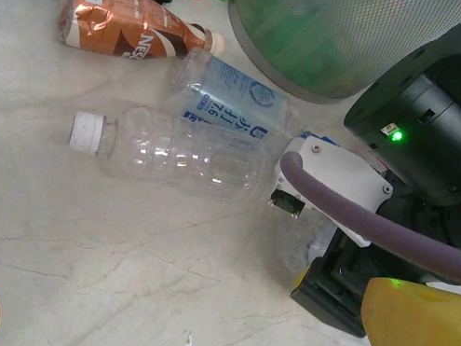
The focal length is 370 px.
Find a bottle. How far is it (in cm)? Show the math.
Location: (149, 145)
Edge pixels: (166, 184), (183, 118)
Apparent size = sqrt((183 - 166)**2 + (184 - 118)**2) = 68 px
Physical size ~ 5.4 cm
Distance from the camera = focal length * physical size / apparent size = 370 * 5.4 / 68 = 29.4 cm
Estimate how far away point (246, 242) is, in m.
0.333
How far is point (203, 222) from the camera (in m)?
0.323
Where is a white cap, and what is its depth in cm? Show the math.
Location: (87, 127)
Edge pixels: (82, 151), (90, 114)
Apparent size = sqrt((90 - 82)**2 + (151 - 114)**2) = 38 px
Physical size ~ 2.8 cm
Distance from the camera = focal length * physical size / apparent size = 370 * 2.8 / 38 = 27.3 cm
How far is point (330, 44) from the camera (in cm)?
37.6
